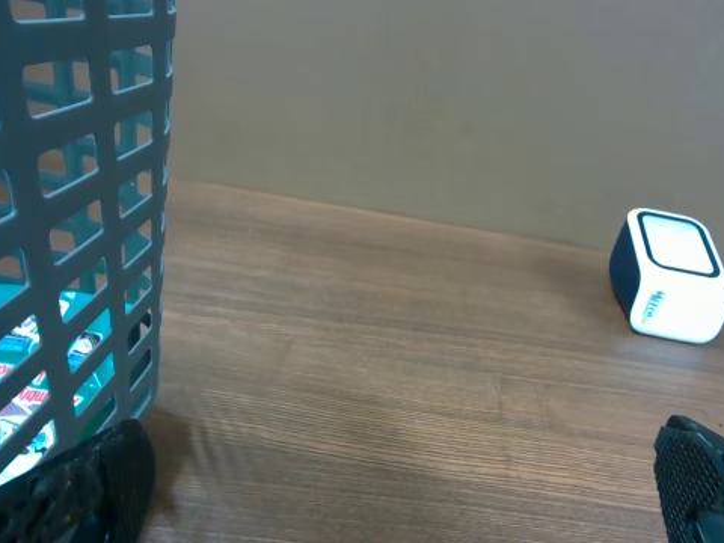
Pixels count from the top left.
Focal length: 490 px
farther item, the spot at pixel x=487, y=371 vs the spot at pixel x=119, y=466 ... the spot at pixel x=487, y=371
the spot at pixel x=403, y=328 camera range ... 16.9 inches
the spot at pixel x=269, y=119 depth (from camera) ... 24.0 inches
